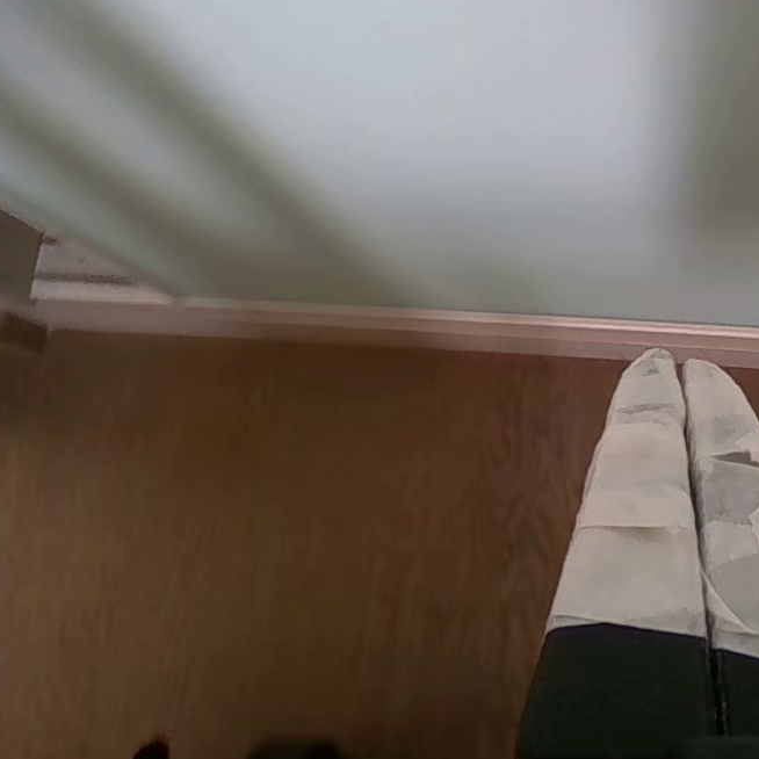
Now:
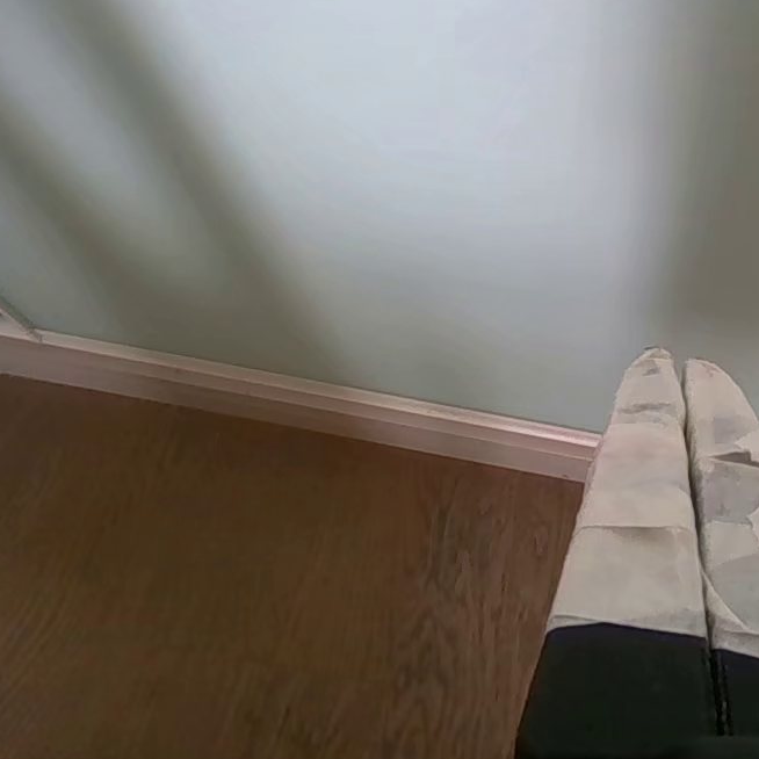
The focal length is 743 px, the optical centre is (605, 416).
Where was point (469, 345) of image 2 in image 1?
[516, 264]
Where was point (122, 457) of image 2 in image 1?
[231, 393]
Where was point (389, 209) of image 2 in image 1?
[425, 169]
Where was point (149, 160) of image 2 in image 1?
[205, 157]
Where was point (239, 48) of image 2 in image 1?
[269, 63]
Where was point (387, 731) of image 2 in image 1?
[500, 599]
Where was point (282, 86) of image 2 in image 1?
[312, 87]
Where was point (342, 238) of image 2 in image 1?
[387, 196]
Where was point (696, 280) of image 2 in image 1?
[717, 194]
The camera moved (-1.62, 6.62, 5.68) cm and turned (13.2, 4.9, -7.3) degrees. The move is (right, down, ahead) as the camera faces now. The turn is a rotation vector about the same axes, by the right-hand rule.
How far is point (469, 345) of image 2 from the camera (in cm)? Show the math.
Match in image 1: (516, 264)
Lens distortion: small
With the camera's turn undone = (516, 264) rotated by (-13.2, -4.9, 7.3) degrees = (462, 422)
Disparity in y = 422 - 345 = 77 px
Pixels from centre = 422 - 416 = 6 px
Depth = (focal length * move down - pixels from centre * move ahead) / disparity = (743 * 6.62 - 6 * 5.68) / 77 = (4918.66 - 34.08) / 77 = 4884.58 / 77 = 63.4 cm
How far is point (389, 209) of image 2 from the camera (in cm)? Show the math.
Match in image 1: (425, 169)
Lens distortion: small
With the camera's turn undone = (425, 169) rotated by (-13.2, -4.9, 7.3) degrees = (389, 321)
Disparity in y = 321 - 209 = 112 px
Pixels from centre = 321 - 416 = -95 px
Depth = (focal length * move down - pixels from centre * move ahead) / disparity = (743 * 6.62 - (-95) * 5.68) / 112 = (4918.66 - (-539.6)) / 112 = 5458.26 / 112 = 48.7 cm
